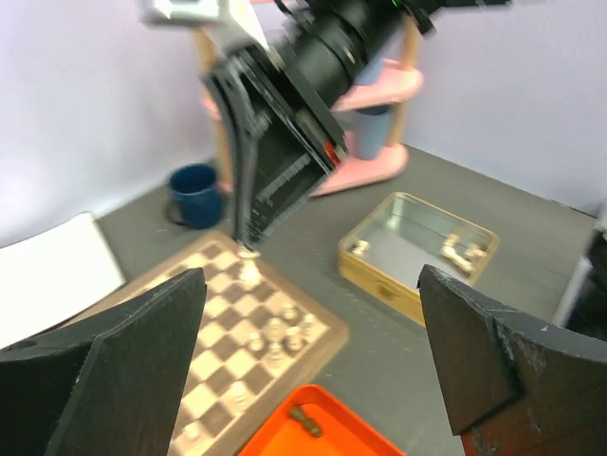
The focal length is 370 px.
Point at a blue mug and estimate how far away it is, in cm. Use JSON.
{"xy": [196, 195], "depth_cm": 60.3}
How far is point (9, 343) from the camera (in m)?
0.481
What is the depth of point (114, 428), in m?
0.083
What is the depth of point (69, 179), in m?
0.649
